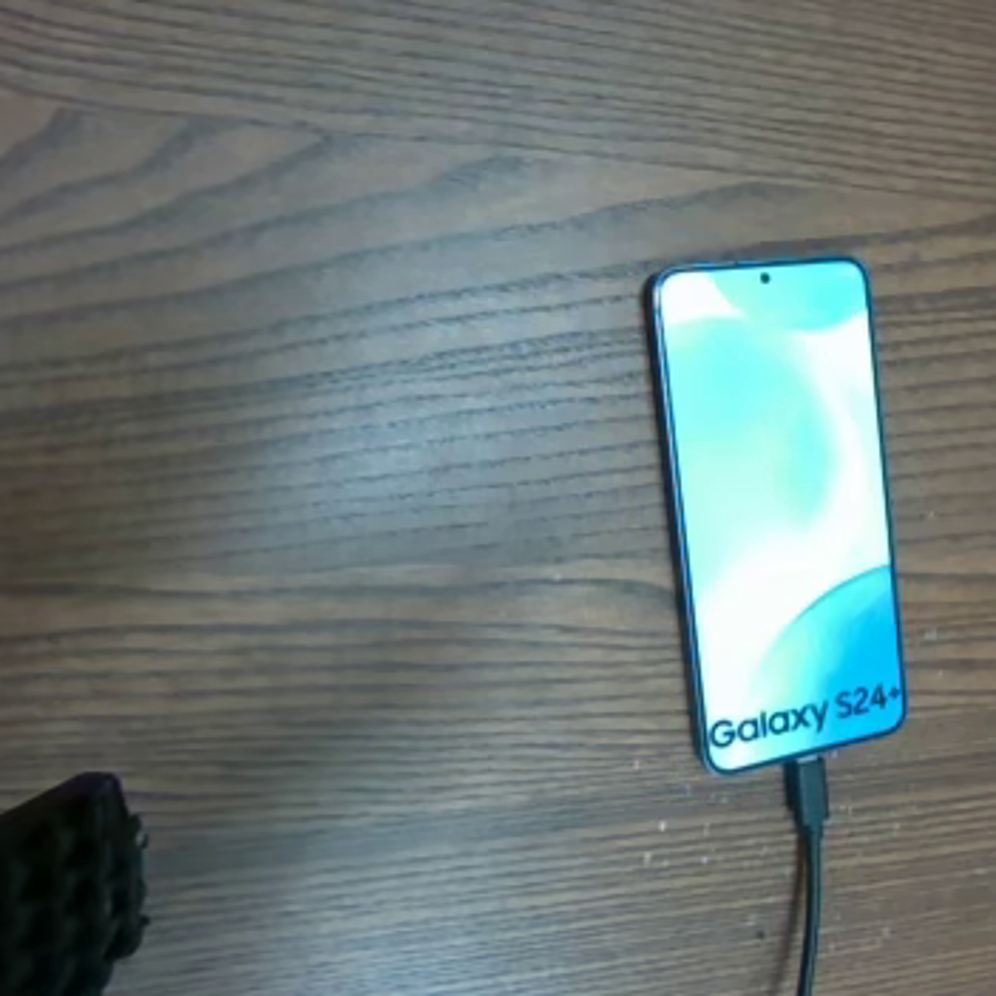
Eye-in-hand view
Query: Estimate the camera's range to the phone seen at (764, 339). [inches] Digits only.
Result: 11.1
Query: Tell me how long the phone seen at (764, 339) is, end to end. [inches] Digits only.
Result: 6.1
